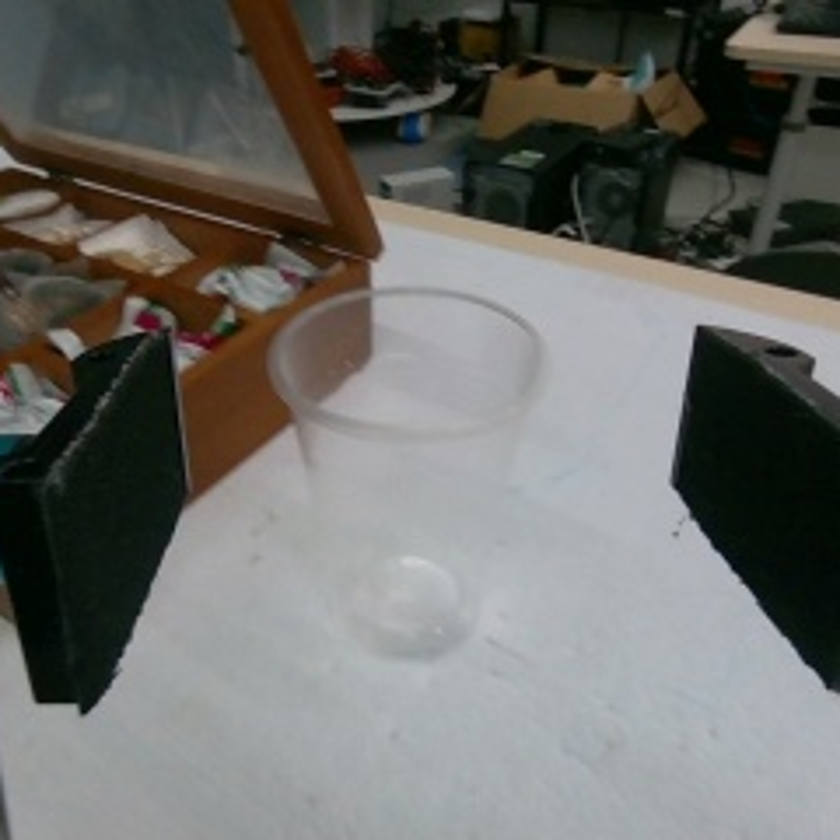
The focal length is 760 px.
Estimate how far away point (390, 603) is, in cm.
21.4
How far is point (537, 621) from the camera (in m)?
0.239
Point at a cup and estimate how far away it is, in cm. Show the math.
Location: (404, 365)
Edge pixels: (337, 618), (426, 287)
Apparent size = sqrt((426 - 337)**2 + (618 - 287)**2) = 343 px
Real size ~ 10.2 cm
Distance from the camera = focal length * real size / apparent size = 760 * 10.2 / 343 = 22.6 cm
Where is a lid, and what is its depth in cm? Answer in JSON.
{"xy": [152, 96], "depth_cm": 32.6}
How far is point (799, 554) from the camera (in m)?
0.087
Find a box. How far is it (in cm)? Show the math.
Location: (544, 89)
Edge pixels: (487, 98), (690, 94)
Apparent size = sqrt((690 - 487)**2 + (98 - 94)**2) = 203 px
Real size ~ 66.2 cm
Distance from the camera = focal length * real size / apparent size = 760 * 66.2 / 203 = 247.8 cm
